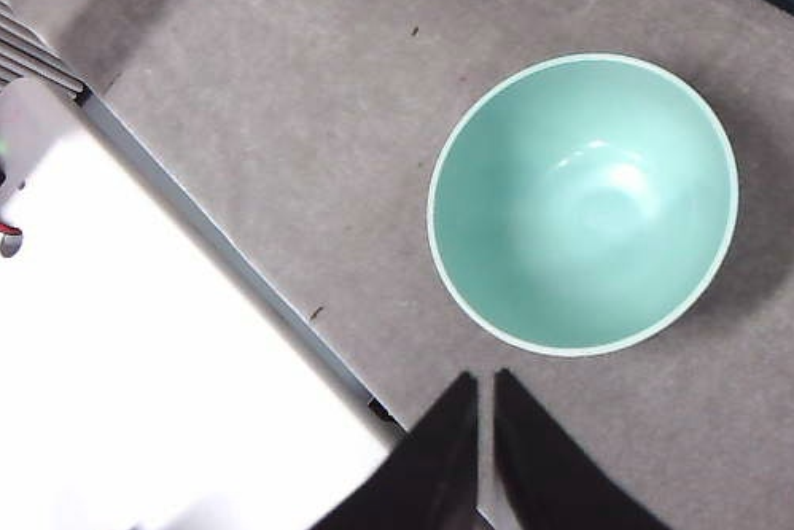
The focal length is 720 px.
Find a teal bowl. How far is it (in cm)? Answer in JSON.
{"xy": [584, 196], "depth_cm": 32.5}
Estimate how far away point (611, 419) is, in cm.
30.0
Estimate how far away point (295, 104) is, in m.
0.401
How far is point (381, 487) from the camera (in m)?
0.084
